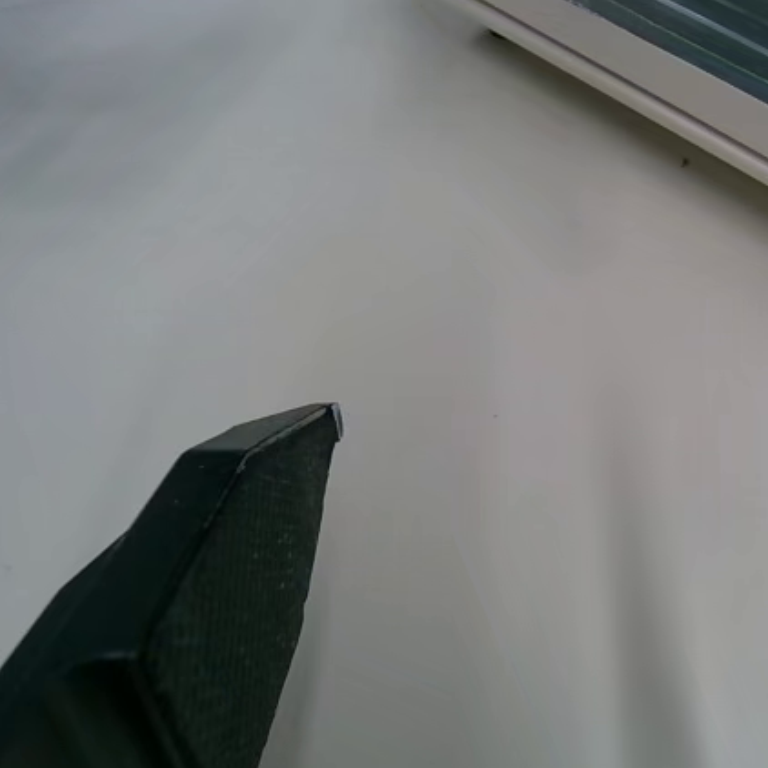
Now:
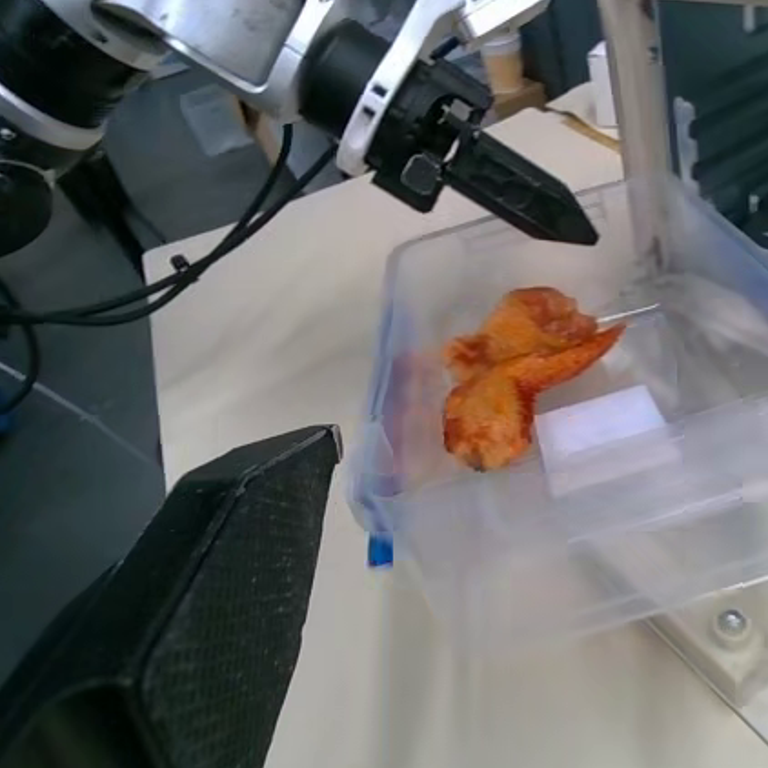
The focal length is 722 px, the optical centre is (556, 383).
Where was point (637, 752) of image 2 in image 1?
hidden
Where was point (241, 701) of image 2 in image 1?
on the gripper
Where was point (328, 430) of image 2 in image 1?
on the gripper
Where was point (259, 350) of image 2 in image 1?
out of view
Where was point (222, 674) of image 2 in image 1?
on the gripper
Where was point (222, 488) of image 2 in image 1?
on the gripper
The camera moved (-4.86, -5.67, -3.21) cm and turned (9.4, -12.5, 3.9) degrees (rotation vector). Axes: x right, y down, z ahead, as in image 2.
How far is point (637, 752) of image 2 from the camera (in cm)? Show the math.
In image 1: hidden, so can't triangulate
Estimated depth ≈ 23.9 cm
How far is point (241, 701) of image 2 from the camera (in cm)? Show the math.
In image 1: it moves with the camera, so can't triangulate
Estimated depth ≈ 7.0 cm
